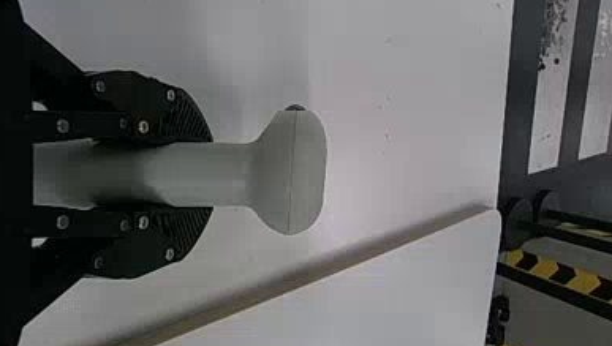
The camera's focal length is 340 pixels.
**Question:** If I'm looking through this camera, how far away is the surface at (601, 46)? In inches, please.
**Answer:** 90.5 inches

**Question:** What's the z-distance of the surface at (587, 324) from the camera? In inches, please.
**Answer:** 67.8 inches

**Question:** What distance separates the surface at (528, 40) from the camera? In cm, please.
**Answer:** 179.6 centimetres

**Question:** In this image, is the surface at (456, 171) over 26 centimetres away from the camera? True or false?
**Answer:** true

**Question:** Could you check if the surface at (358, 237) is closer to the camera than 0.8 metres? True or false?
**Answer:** true

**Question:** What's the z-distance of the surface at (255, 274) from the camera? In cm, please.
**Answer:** 28.3 centimetres

